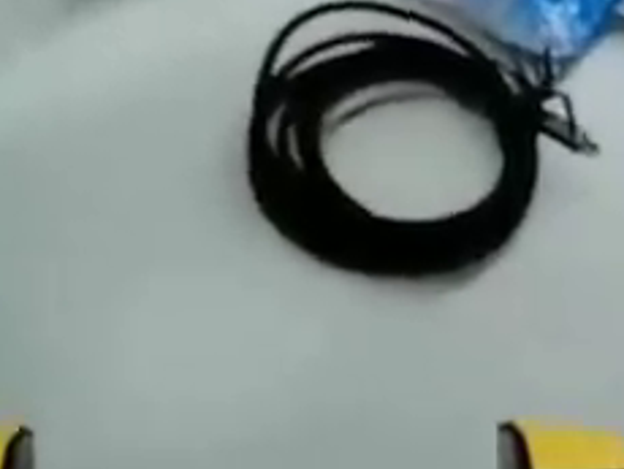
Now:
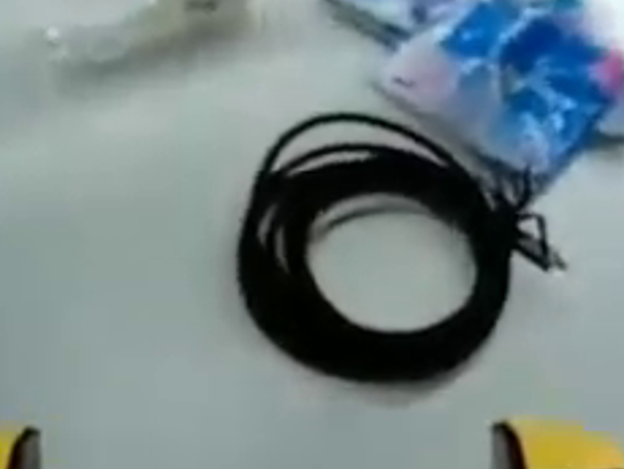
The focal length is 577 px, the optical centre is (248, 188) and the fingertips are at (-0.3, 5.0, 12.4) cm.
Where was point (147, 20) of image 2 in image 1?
out of view
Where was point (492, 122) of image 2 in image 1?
[507, 8]
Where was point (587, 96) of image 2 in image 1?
out of view
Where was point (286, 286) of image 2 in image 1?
[300, 181]
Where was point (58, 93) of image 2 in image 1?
[53, 16]
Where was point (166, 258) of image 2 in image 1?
[173, 166]
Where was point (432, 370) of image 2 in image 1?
[462, 260]
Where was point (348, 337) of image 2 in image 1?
[371, 229]
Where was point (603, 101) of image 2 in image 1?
out of view
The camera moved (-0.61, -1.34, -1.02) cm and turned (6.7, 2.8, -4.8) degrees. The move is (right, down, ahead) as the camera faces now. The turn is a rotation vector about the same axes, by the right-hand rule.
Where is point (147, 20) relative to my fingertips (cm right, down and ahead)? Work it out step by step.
Same point in image 1: out of view, so can't triangulate
Depth by eye ≈ 29.7 cm
Right of the camera ≈ -5.4 cm
Down from the camera ≈ -9.0 cm
Offset = (right, down, depth) - fingertips = (-5.4, -9.0, 29.7) - (-0.3, 5.0, 12.4) = (-5.1, -14.0, 17.3) cm
If I closed now, would that point be between the fingertips? no
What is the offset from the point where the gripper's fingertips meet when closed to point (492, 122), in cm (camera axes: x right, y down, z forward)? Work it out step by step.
Same point in image 1: (507, 8)
Lens distortion: too large to triangulate
Depth by eye ≈ 24.1 cm
Right of the camera ≈ 10.9 cm
Down from the camera ≈ -2.9 cm
Offset = (right, down, depth) - fingertips = (10.9, -2.9, 24.1) - (-0.3, 5.0, 12.4) = (11.2, -7.9, 11.7) cm
If I closed now, would that point be between the fingertips? no
